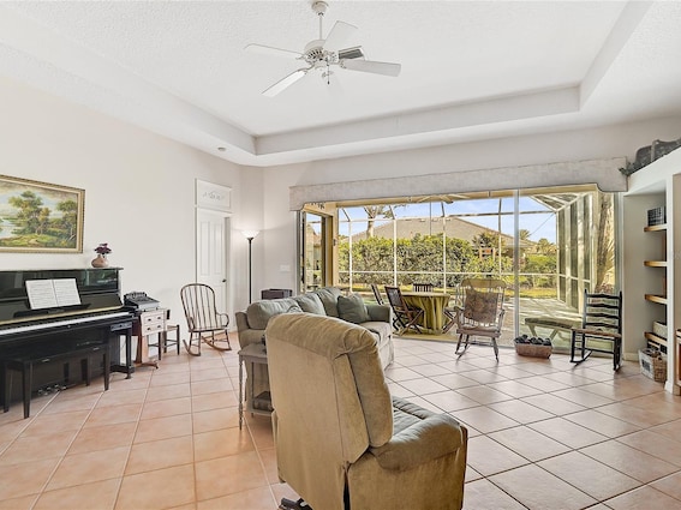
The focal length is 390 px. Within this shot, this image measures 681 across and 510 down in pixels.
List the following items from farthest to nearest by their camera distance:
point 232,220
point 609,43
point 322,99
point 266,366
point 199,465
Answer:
point 232,220
point 322,99
point 609,43
point 266,366
point 199,465

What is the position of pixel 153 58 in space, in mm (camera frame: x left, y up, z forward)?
(1823, 1913, 3753)

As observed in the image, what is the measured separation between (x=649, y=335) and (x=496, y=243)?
328 cm

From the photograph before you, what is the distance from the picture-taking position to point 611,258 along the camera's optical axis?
205 inches

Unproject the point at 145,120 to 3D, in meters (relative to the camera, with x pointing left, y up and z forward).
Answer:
(2.37, 1.64, 4.70)

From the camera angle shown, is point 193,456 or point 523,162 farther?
point 523,162

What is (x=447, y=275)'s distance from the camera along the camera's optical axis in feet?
27.5

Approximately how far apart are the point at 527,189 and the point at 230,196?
4.65 meters

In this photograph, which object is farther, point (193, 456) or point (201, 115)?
point (201, 115)

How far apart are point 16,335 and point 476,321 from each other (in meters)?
5.29

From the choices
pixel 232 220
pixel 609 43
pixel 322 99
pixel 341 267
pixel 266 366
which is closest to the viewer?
pixel 266 366

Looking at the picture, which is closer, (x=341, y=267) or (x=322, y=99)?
(x=322, y=99)

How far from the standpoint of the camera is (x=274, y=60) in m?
3.90

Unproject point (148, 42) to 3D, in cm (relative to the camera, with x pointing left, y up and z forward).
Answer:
(173, 191, 348)

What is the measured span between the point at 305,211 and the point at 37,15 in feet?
14.9

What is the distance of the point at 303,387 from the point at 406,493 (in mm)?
619

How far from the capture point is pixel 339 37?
8.85 ft

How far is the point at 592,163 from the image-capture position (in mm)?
5110

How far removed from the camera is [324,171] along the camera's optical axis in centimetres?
667

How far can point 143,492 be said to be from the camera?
2.12 metres

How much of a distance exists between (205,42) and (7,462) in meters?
3.54

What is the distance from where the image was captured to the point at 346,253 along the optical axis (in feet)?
30.2

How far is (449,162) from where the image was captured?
5.88m
